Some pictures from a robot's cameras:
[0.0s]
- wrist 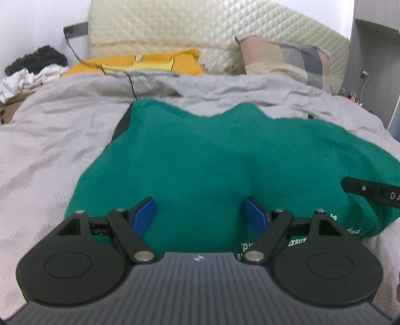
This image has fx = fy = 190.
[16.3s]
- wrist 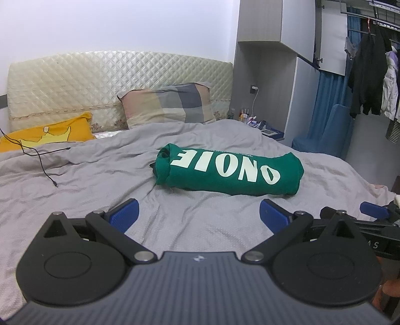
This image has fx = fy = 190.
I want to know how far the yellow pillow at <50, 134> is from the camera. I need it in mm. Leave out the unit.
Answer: 794
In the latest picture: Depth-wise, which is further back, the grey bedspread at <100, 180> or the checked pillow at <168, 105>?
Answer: checked pillow
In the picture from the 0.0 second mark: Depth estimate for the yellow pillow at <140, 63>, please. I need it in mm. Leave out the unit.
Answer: 735
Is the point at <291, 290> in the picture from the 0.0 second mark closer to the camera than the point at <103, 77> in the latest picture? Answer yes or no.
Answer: Yes
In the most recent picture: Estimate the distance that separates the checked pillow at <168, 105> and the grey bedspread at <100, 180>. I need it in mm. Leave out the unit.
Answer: 775
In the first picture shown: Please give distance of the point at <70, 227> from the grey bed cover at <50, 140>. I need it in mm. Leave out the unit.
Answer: 335
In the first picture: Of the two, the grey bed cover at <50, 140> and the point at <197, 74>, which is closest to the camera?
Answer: grey bed cover at <50, 140>
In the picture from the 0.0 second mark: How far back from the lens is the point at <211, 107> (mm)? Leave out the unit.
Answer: 520
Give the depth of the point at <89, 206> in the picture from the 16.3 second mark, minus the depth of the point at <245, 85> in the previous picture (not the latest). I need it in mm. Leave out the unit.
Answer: -172
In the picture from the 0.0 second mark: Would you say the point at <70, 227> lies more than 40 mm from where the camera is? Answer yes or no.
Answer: Yes
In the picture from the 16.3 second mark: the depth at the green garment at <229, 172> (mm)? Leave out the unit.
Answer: 580
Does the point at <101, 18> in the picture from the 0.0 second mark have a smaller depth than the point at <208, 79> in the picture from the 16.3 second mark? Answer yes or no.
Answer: Yes
